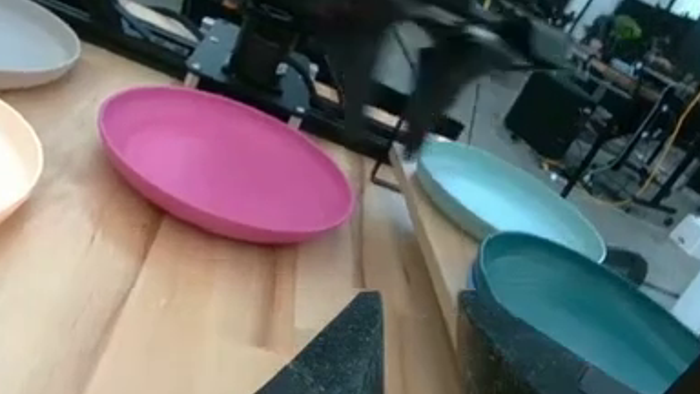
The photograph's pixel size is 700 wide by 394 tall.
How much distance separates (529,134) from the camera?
11.726 ft

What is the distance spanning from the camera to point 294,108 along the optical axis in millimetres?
601

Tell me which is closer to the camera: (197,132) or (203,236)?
(203,236)

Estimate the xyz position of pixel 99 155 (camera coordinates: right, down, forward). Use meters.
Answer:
(-0.174, -0.028, 0.418)

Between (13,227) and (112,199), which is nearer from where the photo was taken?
(13,227)

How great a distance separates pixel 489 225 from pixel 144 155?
25.7 cm

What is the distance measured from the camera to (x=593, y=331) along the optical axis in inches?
15.78

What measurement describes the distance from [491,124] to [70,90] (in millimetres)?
3397

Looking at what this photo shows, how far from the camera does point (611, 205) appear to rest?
3712 millimetres

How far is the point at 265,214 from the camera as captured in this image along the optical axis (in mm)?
442

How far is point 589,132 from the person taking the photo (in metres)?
3.438

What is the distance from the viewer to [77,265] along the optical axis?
12.63 inches

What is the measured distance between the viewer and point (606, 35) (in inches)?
151.49

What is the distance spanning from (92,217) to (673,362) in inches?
15.16

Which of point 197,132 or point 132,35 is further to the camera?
point 132,35

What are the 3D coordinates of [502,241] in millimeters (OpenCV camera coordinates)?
(100, 29, 385)

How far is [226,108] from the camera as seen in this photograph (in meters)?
0.533

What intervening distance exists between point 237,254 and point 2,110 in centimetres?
17.5

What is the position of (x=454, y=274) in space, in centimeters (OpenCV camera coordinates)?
(7.0, 5.2, 39.1)

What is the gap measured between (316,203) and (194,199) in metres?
0.102

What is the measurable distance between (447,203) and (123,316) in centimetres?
25.0

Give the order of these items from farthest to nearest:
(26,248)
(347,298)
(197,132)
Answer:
1. (197,132)
2. (347,298)
3. (26,248)

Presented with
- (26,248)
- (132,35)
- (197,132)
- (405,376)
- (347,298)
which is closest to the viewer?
(26,248)
